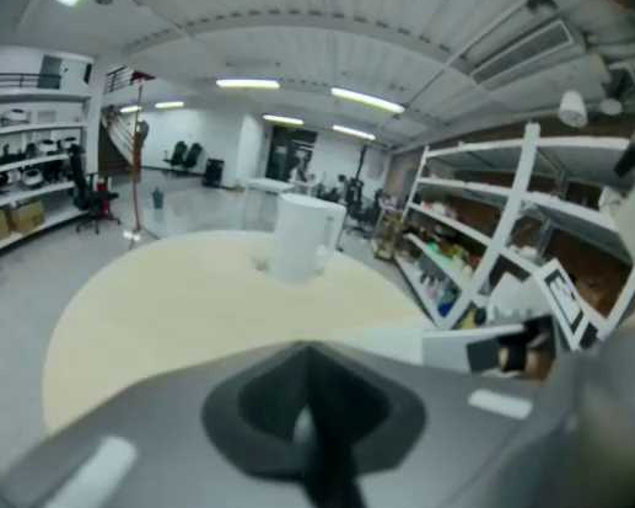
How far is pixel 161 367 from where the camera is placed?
0.229 m

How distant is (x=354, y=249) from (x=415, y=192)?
142.9 centimetres

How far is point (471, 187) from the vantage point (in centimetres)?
151.8

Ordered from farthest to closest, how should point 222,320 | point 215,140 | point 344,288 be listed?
point 215,140 → point 344,288 → point 222,320

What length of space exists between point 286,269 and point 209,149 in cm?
535.2

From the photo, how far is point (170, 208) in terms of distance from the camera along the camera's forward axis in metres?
2.608

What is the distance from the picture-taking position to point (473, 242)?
1894 mm

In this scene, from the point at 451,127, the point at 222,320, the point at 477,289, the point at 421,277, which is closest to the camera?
the point at 222,320

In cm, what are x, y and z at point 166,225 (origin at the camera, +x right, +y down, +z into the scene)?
(-207.7, -38.6, 208.3)

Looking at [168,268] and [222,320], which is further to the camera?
[168,268]

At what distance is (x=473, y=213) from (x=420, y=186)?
113.8 centimetres

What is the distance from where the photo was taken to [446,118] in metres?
2.685

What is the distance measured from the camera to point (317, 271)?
0.652m

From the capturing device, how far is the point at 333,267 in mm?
707

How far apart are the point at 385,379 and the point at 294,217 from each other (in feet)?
1.463

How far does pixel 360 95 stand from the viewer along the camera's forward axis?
2461 millimetres

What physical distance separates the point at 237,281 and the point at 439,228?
275.4 centimetres

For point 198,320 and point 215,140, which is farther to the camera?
point 215,140

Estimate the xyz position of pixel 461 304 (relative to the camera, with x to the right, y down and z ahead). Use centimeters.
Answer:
(122.6, 43.1, 134.3)

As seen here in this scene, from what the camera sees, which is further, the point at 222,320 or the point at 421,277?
the point at 421,277

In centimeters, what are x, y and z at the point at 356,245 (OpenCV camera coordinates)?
(68.8, -14.9, 320.1)

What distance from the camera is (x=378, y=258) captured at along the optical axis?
2.895 metres

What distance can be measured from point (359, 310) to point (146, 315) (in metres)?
0.533
